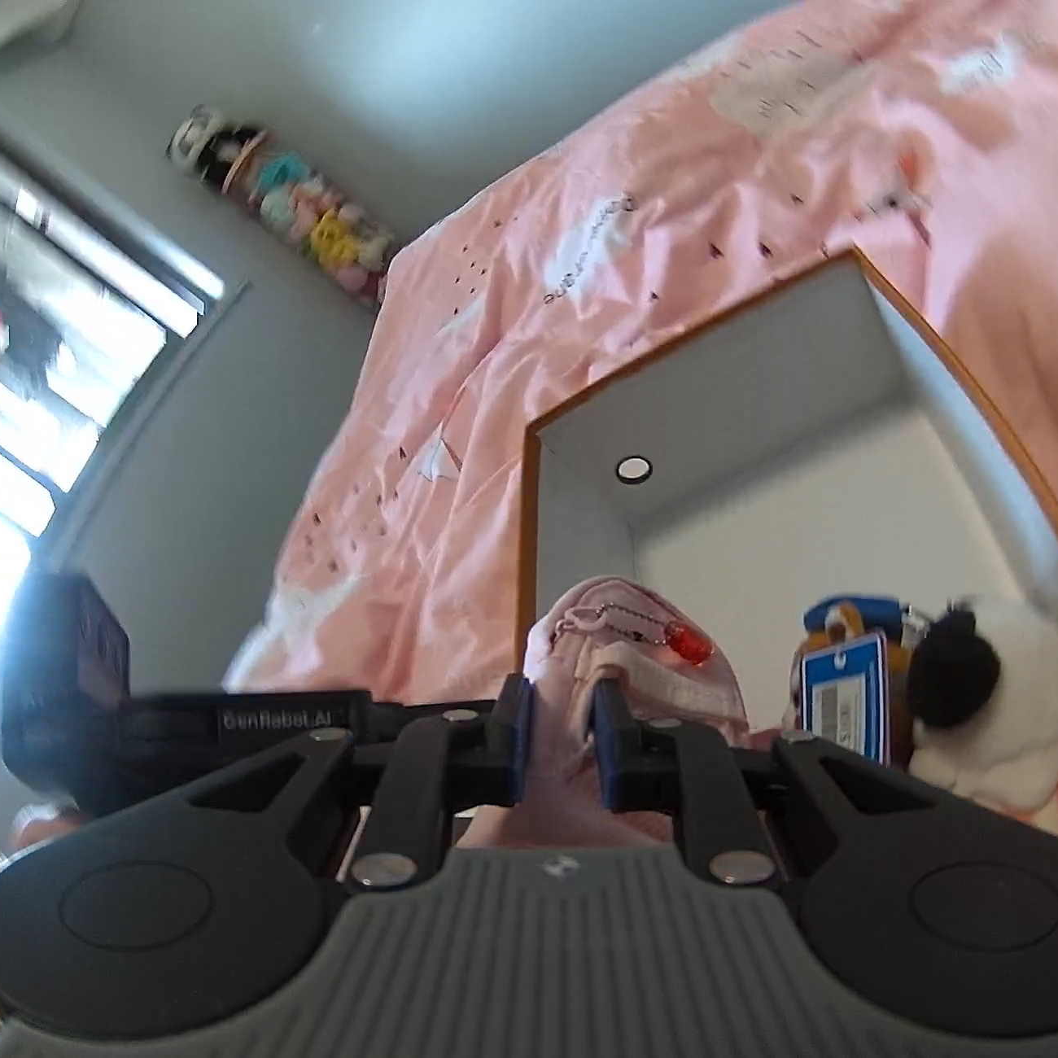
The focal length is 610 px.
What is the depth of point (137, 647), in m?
1.231
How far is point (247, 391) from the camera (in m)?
1.650
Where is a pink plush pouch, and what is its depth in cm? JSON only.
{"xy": [624, 619], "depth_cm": 14.4}
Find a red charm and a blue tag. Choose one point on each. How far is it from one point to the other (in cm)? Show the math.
Red charm: at (689, 648), depth ≈ 14.4 cm
Blue tag: at (844, 692), depth ≈ 19.5 cm
Difference across the image ≈ 7.4 cm
Depth difference = 19.5 - 14.4 = 5.1 cm
Straight-line distance = sqrt(difference across the image^2 + depth difference^2) = sqrt(7.4^2 + 5.1^2) = 9.0 cm
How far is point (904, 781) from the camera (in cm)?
6.9
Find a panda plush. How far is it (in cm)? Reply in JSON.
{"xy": [1007, 717], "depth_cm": 14.6}
